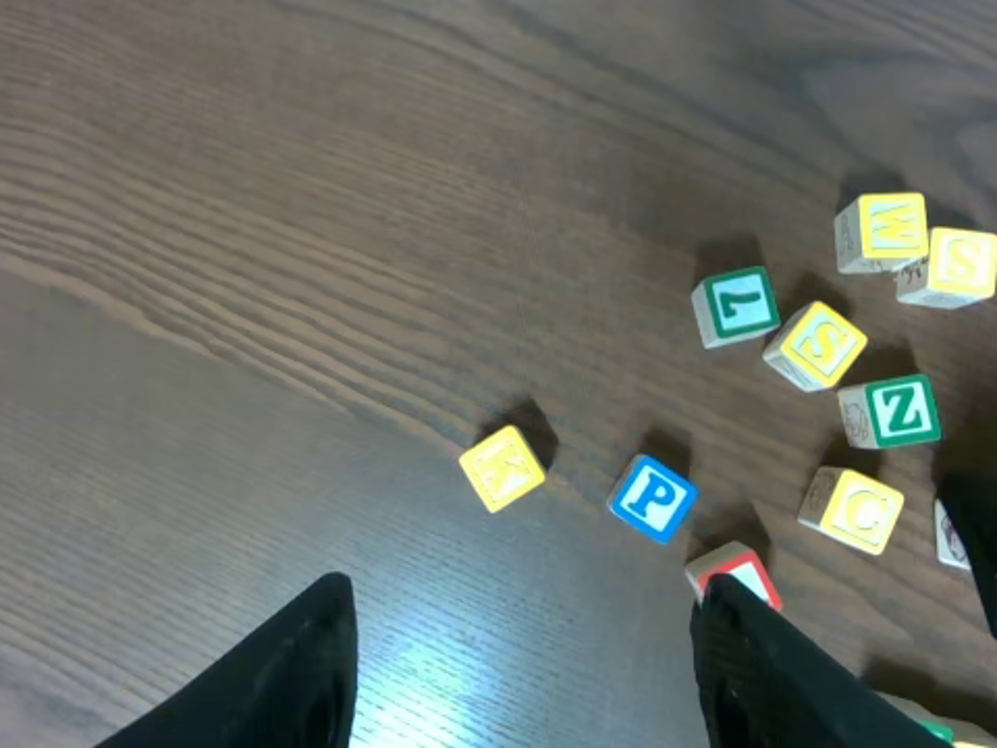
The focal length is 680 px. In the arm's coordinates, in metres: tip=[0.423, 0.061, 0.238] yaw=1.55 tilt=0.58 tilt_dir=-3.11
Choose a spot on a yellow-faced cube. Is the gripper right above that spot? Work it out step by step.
Yellow-faced cube: at (503, 468)
Where the gripper would land: (535, 504)
Error right in the image ≈ -0.014 m
Error up in the image ≈ 0.019 m
Image right, in the arm's axes = (cos(yaw), sin(yaw)) = (cos(1.55), sin(1.55)) = (0.021, 1.000)
Image up, in the arm's axes = (-sin(yaw), cos(yaw)) = (-1.000, 0.021)
Move = error right × image right + error up × image up = -0.014 × (0.021, 1.000) + 0.019 × (-1.000, 0.021) = (-0.019, -0.014) m
New position = tip + move = (0.423, 0.061) + (-0.019, -0.014) = (0.404, 0.047) m
Length of the move = √((-0.019)² + (-0.014)²) = 0.024 m
Lined up (within 0.02 m)? 0.024 ≥ 0.02, so no
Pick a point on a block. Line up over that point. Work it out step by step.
Block: at (813, 352)
Where the gripper would land: (535, 504)
Error right in the image ≈ 0.128 m
Error up in the image ≈ 0.072 m
Image right, in the arm's axes = (cos(yaw), sin(yaw)) = (cos(1.55), sin(1.55)) = (0.021, 1.000)
Image up, in the arm's axes = (-sin(yaw), cos(yaw)) = (-1.000, 0.021)
Move = error right × image right + error up × image up = 0.128 × (0.021, 1.000) + 0.072 × (-1.000, 0.021) = (-0.069, 0.130) m
New position = tip + move = (0.423, 0.061) + (-0.069, 0.130) = (0.354, 0.191) m
Length of the move = √((-0.069)² + 0.130²) = 0.147 m
Lined up before the move (within 0.02 m)? 0.147 ≥ 0.02, so no
